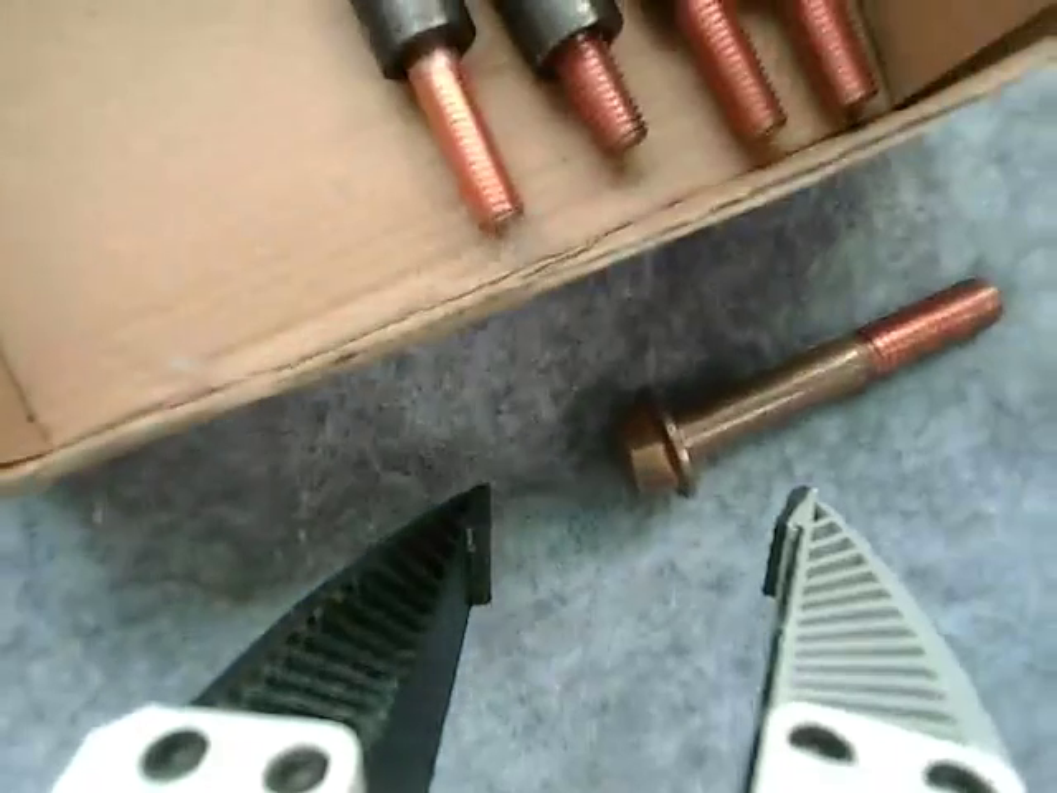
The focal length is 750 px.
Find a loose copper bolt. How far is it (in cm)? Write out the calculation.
Position in the image: (810, 382)
Edge pixels: (627, 459), (980, 331)
Apparent size = √((980 − 627)² + (459 − 331)²) = 375 px
True size ≈ 6.6 cm
Depth = focal length × true size ÷ apparent size = 750 × 6.6 ÷ 375 = 13.2 cm
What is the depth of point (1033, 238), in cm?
13.2
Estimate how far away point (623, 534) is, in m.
0.135
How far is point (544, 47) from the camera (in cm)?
11.6
